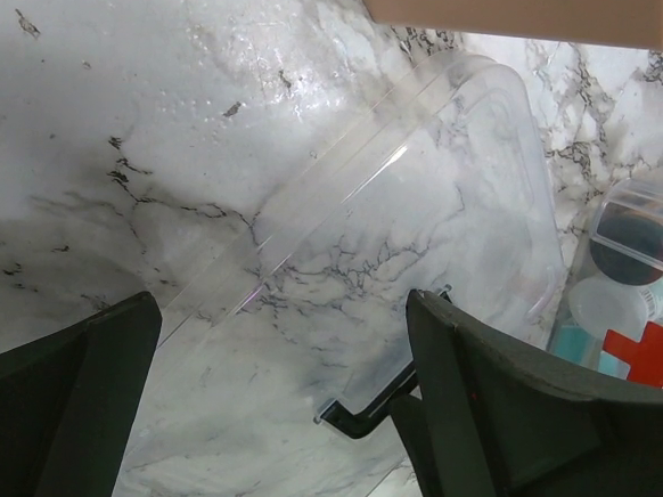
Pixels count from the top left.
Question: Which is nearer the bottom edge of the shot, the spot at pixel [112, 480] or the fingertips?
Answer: The spot at pixel [112, 480].

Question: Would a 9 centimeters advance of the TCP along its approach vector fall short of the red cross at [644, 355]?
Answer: No.

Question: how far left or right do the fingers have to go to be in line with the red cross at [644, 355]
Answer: 22.3 centimeters to the right.

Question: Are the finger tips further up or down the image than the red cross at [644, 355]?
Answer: Up.

